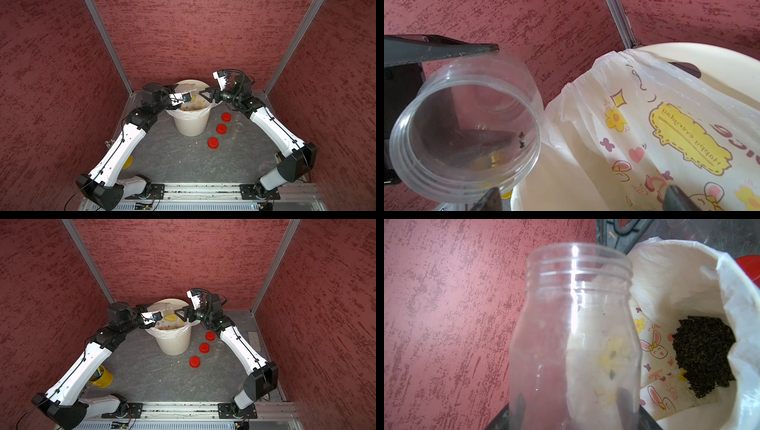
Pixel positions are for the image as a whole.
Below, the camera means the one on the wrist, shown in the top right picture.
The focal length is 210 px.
Q: Is the gripper going to be short of the white cartoon-printed bag seen at (609, 98) even after moving 39 centimeters in the direction it points? (yes/no)
A: no
Q: How far left or right should I steer the arm to line up with the white cartoon-printed bag seen at (609, 98) in centimetres?
A: Something like 3.7 centimeters to the right.
